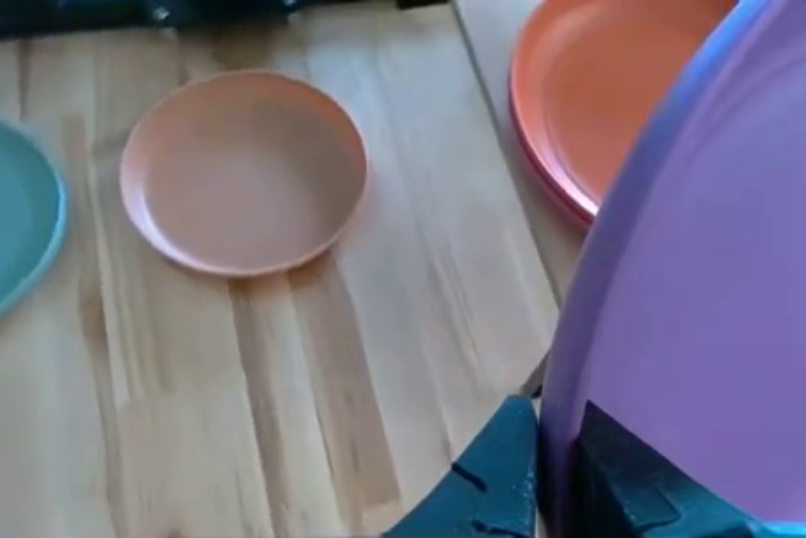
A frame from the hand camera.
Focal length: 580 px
Q1. Checking: how far is the magenta plate at (803, 309) from my camera right now?
A1. around 16.0cm

Q2. Am I right that the orange plate at (244, 152) is wider than 10cm? Reply YES or NO.
A2. YES

Q3. please estimate depth for the orange plate at (244, 152)
A3. around 48.1cm

Q4. What's the 3D distance the magenta plate at (803, 309) to the orange plate at (244, 152)?
A4. around 45.6cm

